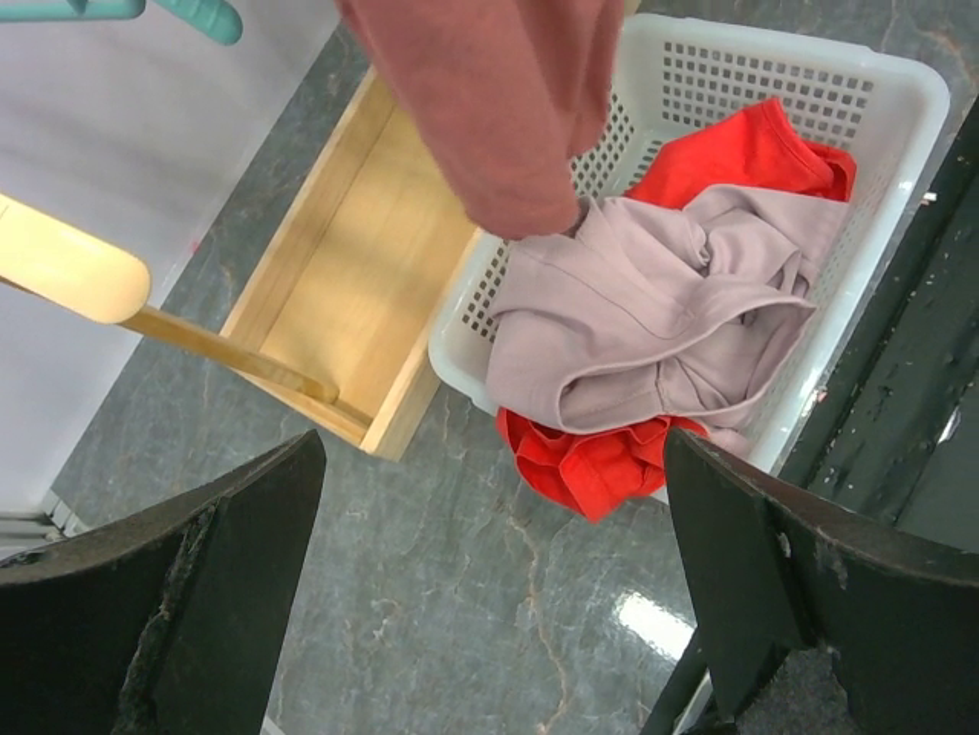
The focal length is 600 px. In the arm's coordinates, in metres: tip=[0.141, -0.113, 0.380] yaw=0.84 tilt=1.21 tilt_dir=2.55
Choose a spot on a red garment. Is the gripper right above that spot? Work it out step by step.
Red garment: at (589, 473)
Going straight down, the gripper lands at: (658, 520)
Offset right in the image ≈ -0.027 m
Offset up in the image ≈ 0.023 m
Image right, in the arm's axes = (cos(yaw), sin(yaw)) = (cos(0.84), sin(0.84)) = (0.667, 0.745)
Image up, in the arm's axes = (-sin(yaw), cos(yaw)) = (-0.745, 0.667)
Move = offset right × image right + offset up × image up = -0.027 × (0.667, 0.745) + 0.023 × (-0.745, 0.667) = (-0.035, -0.005) m
Target = tip + move = (0.141, -0.113) + (-0.035, -0.005) = (0.106, -0.118) m
Distance to move = √((-0.035)² + (-0.005)²) = 0.035 m
Lined up (within 0.02 m)? 0.035 ≥ 0.02, so no
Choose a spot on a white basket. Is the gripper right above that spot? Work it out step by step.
White basket: at (858, 100)
Going straight down, the gripper lands at: (658, 520)
Offset right in the image ≈ 0.177 m
Offset up in the image ≈ 0.292 m
Image right, in the arm's axes = (cos(yaw), sin(yaw)) = (cos(0.84), sin(0.84)) = (0.667, 0.745)
Image up, in the arm's axes = (-sin(yaw), cos(yaw)) = (-0.745, 0.667)
Move = offset right × image right + offset up × image up = 0.177 × (0.667, 0.745) + 0.292 × (-0.745, 0.667) = (-0.099, 0.327) m
Target = tip + move = (0.141, -0.113) + (-0.099, 0.327) = (0.042, 0.214) m
Distance to move = √((-0.099)² + 0.327²) = 0.342 m
Lined up (within 0.02 m)? 0.342 ≥ 0.02, so no
